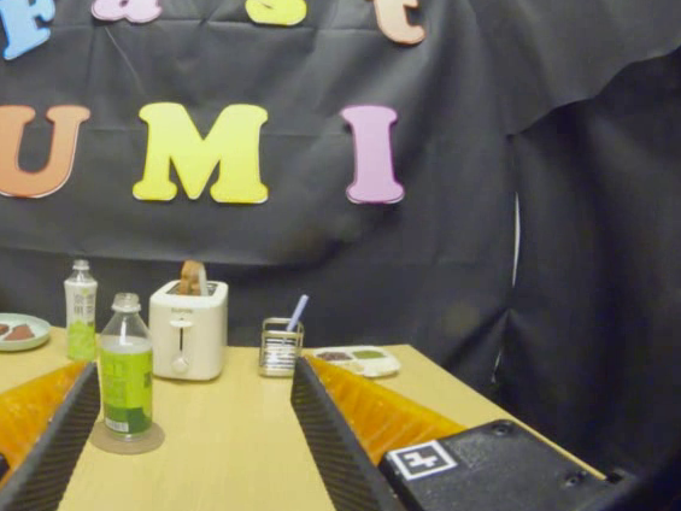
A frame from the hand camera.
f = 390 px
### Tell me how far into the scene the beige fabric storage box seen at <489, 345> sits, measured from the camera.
I can't answer that: there isn't a beige fabric storage box in the photo.

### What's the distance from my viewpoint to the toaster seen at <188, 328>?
23.7 inches

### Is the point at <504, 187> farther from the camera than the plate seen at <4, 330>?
yes

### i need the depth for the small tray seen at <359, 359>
29.7 inches

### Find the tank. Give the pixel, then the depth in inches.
I'd need a view that shows the tank, and this one doesn't.

